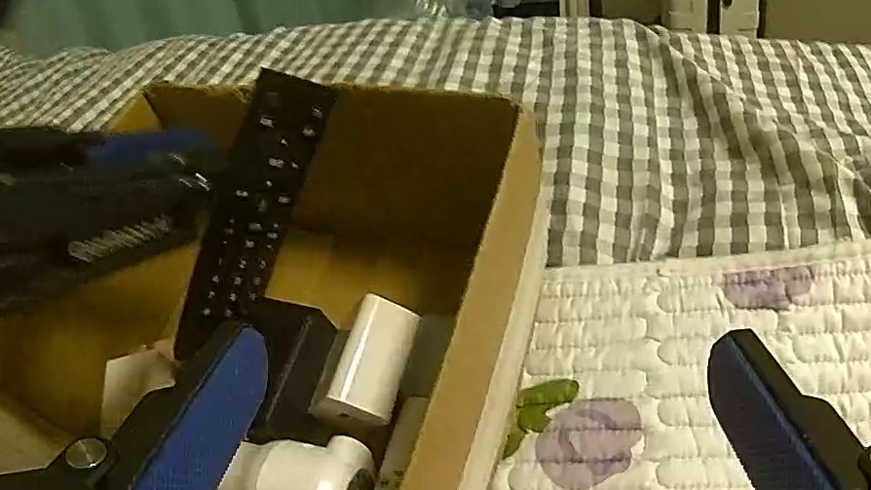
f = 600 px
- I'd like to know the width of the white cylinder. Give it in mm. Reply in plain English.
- A gripper closing on the white cylinder needs an opening of about 27mm.
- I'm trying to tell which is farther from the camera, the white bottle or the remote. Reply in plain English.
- Between the white bottle and the remote, the object deeper in the scene is the remote.
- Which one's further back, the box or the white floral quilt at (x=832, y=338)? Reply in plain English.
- Between the box and the white floral quilt, the more distant from the lens is the white floral quilt.
